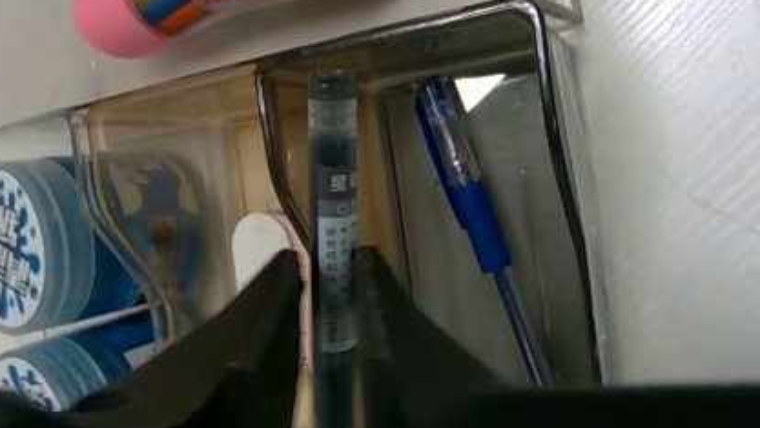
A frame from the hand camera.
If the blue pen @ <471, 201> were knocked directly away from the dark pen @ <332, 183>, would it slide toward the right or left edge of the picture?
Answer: right
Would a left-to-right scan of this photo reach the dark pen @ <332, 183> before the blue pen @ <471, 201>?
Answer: yes
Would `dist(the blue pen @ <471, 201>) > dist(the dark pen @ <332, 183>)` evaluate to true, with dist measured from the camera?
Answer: yes
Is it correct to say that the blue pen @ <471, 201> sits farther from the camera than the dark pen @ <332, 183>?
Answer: yes
